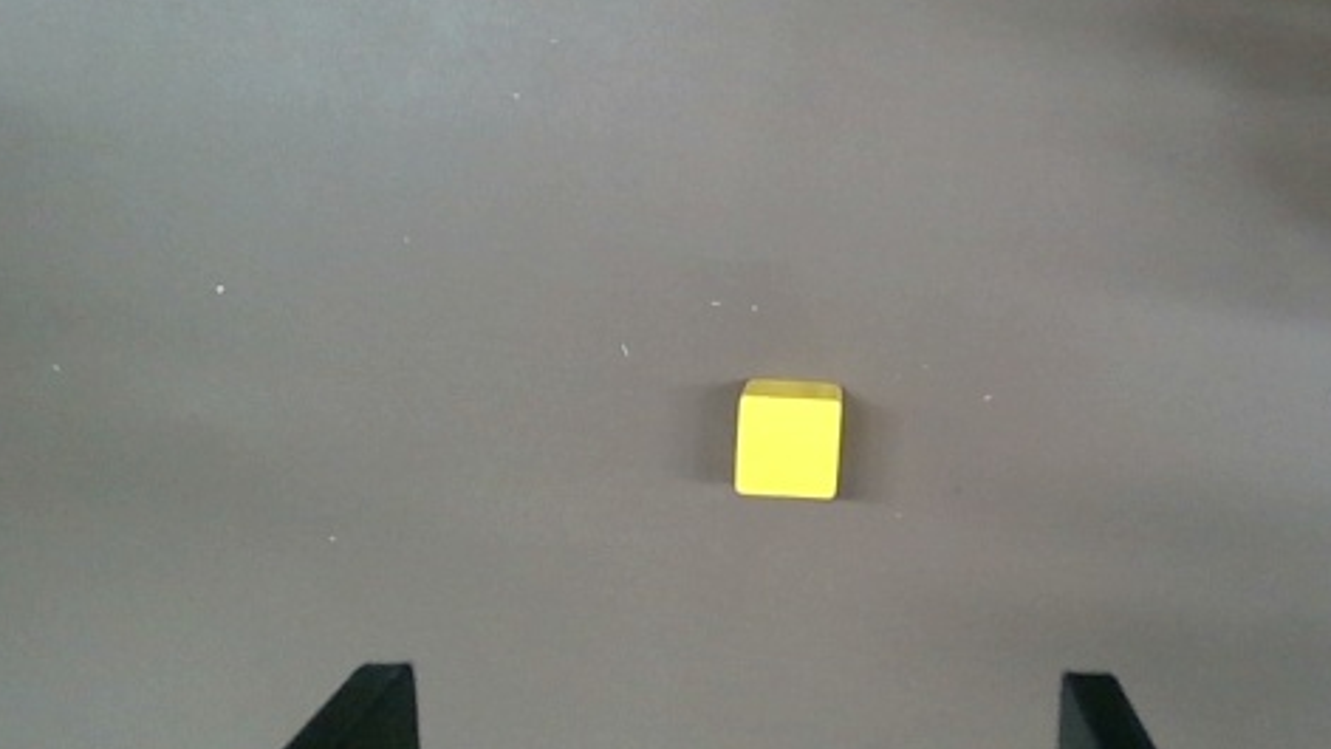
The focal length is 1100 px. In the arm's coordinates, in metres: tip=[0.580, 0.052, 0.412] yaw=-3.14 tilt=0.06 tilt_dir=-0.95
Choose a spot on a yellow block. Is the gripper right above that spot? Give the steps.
Yellow block: pixel (787, 416)
Where the gripper would land: (819, 360)
Gap right in the picture ≈ -0.015 m
Gap up in the picture ≈ -0.021 m
Picture right, in the arm's axes = (cos(yaw), sin(yaw)) = (cos(-3.14), sin(-3.14)) = (-1.000, -0.002)
Picture up, in the arm's axes = (-sin(yaw), cos(yaw)) = (0.002, -1.000)
Move = gap right × picture right + gap up × picture up = -0.015 × (-1.000, -0.002) + (-0.021) × (0.002, -1.000) = (0.015, 0.021) m
Goal = tip + move = (0.580, 0.052) + (0.015, 0.021) = (0.595, 0.073) m
Length of the move = √(0.015² + 0.021²) = 0.026 m
Lined up (within 0.02 m)? 0.026 ≥ 0.02, so no
